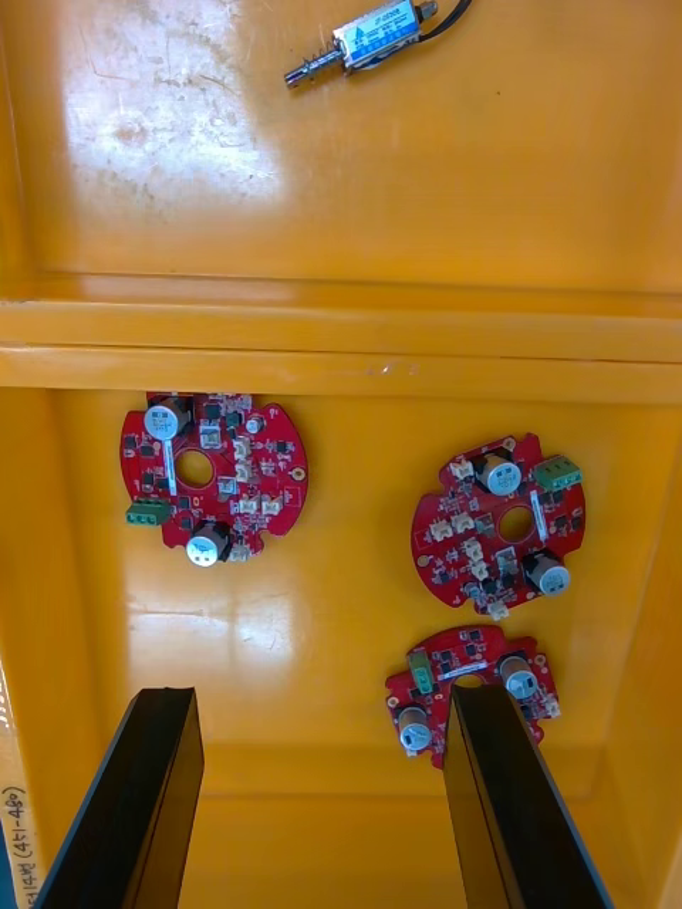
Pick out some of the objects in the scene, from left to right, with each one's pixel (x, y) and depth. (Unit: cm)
1. red circuit board: [259, 482]; 25.9 cm
2. small metal solenoid: [364, 43]; 20.3 cm
3. red circuit board: [445, 523]; 26.6 cm
4. yellow plastic bin: [449, 246]; 24.0 cm
5. red circuit board: [452, 655]; 30.0 cm

